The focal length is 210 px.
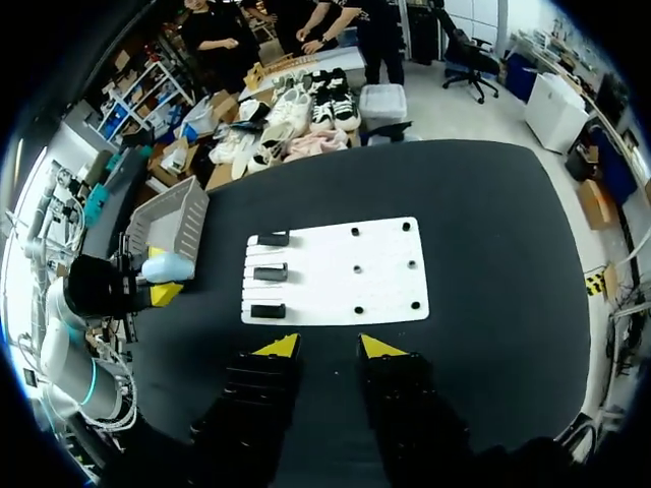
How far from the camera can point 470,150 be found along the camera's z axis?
0.345m

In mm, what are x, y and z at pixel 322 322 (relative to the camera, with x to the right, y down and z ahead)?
(-10, 100, 306)

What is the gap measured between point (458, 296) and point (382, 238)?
14.8 cm

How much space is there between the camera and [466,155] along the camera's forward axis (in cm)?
34.4

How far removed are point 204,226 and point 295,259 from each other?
0.273 meters

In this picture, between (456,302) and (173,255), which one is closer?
(173,255)

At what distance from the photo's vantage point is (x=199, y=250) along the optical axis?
42.7cm

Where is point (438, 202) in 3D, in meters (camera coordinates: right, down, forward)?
(0.187, -0.090, 0.327)

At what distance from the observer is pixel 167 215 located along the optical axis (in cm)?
52.0

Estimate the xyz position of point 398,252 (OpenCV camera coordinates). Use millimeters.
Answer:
(102, -4, 311)

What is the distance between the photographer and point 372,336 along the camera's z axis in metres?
0.289

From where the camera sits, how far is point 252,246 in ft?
1.245

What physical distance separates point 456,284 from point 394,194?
0.183m

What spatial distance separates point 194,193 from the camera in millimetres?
416

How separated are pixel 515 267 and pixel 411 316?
0.204 meters

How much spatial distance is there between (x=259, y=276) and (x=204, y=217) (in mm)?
269

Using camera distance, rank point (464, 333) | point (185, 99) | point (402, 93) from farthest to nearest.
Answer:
point (185, 99), point (402, 93), point (464, 333)

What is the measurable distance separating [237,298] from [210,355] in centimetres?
13.5

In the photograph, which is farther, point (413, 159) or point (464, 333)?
point (413, 159)

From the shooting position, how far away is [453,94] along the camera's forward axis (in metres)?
1.406

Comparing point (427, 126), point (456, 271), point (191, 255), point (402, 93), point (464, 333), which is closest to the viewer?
point (464, 333)

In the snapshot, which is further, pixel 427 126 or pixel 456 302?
pixel 427 126

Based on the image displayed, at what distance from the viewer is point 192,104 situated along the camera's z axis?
2.124 metres
